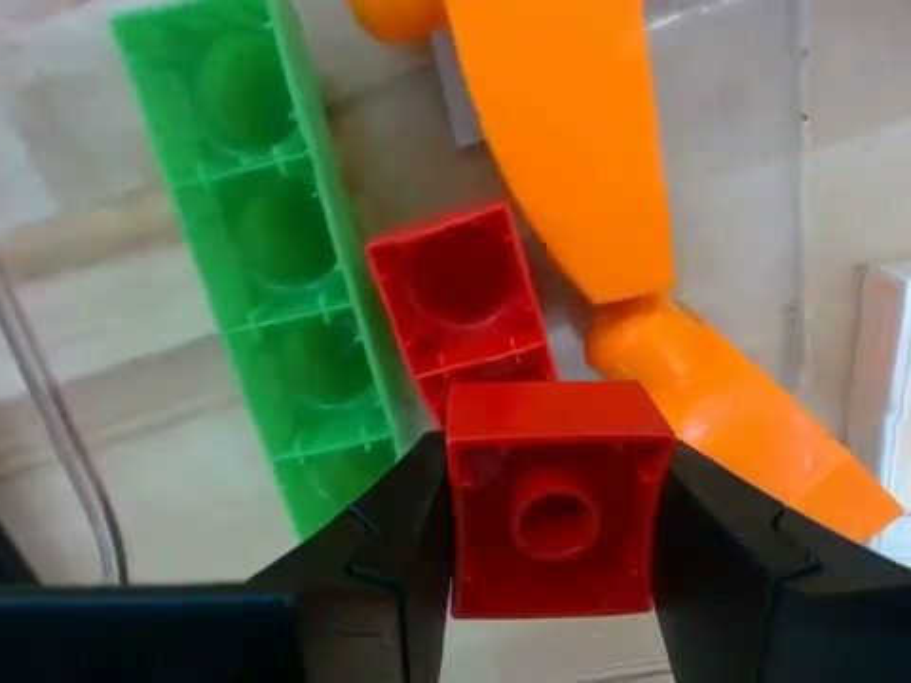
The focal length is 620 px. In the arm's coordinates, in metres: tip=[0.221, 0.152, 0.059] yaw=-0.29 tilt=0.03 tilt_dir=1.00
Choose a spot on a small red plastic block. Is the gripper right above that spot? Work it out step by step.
Small red plastic block: pixel (558, 444)
Where the gripper would land: (547, 454)
Error right in the picture ≈ -0.001 m
Error up in the picture ≈ 0.014 m
Picture right, in the arm's axes = (cos(yaw), sin(yaw)) = (cos(-0.29), sin(-0.29)) = (0.958, -0.286)
Picture up, in the arm's axes = (-sin(yaw), cos(yaw)) = (0.286, 0.958)
Move = error right · picture right + error up · picture up = -0.001 · (0.958, -0.286) + 0.014 · (0.286, 0.958) = (0.003, 0.014) m
New position = tip + move = (0.221, 0.152) + (0.003, 0.014) = (0.224, 0.166) m
Distance to move = √(0.003² + 0.014²) = 0.014 m
Lined up (within 0.02 m)? 0.014 < 0.02, so yes
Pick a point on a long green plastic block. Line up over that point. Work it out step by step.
Long green plastic block: pixel (217, 63)
Where the gripper would land: (547, 454)
Error right in the picture ≈ -0.065 m
Error up in the picture ≈ 0.069 m
Picture right, in the arm's axes = (cos(yaw), sin(yaw)) = (cos(-0.29), sin(-0.29)) = (0.958, -0.286)
Picture up, in the arm's axes = (-sin(yaw), cos(yaw)) = (0.286, 0.958)
Move = error right · picture right + error up · picture up = -0.065 · (0.958, -0.286) + 0.069 · (0.286, 0.958) = (-0.043, 0.085) m
New position = tip + move = (0.221, 0.152) + (-0.043, 0.085) = (0.178, 0.237) m
Distance to move = √((-0.043)² + 0.085²) = 0.095 m
Lined up before the move (within 0.02 m)? 0.095 ≥ 0.02, so no
